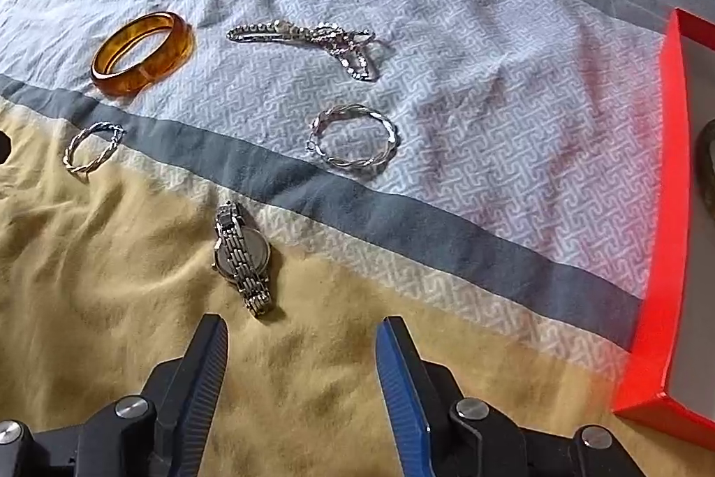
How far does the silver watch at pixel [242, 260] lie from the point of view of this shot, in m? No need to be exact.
0.17 metres
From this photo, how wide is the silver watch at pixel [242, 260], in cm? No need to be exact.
2 centimetres
